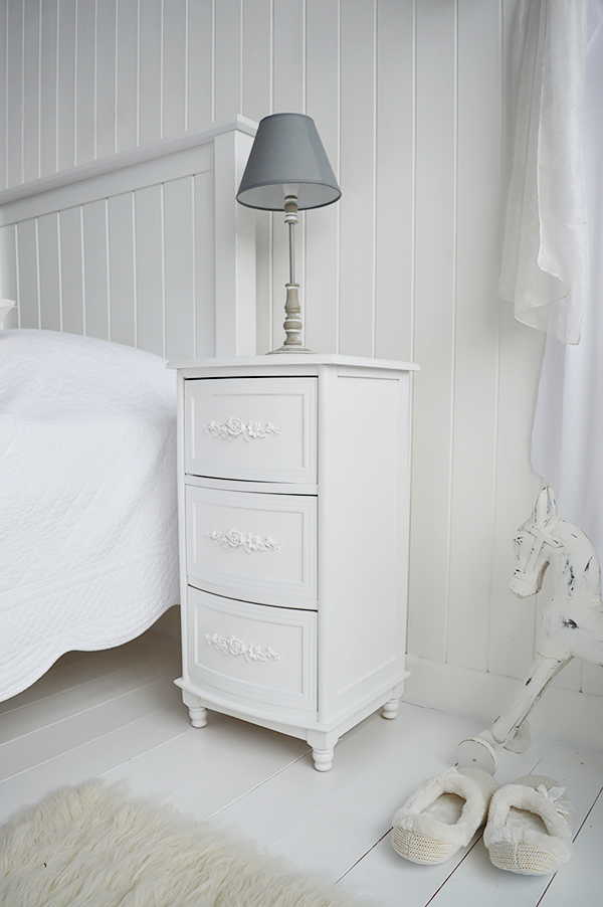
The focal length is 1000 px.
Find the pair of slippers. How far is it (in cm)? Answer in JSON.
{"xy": [503, 814], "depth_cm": 137.3}
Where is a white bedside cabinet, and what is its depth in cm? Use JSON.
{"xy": [294, 541], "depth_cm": 156.7}
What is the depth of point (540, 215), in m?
1.541
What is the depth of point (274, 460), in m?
1.573
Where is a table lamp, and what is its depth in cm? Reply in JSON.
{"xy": [288, 190], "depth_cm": 177.4}
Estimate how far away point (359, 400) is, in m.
1.611
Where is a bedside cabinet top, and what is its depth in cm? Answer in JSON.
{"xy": [292, 361], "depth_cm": 152.5}
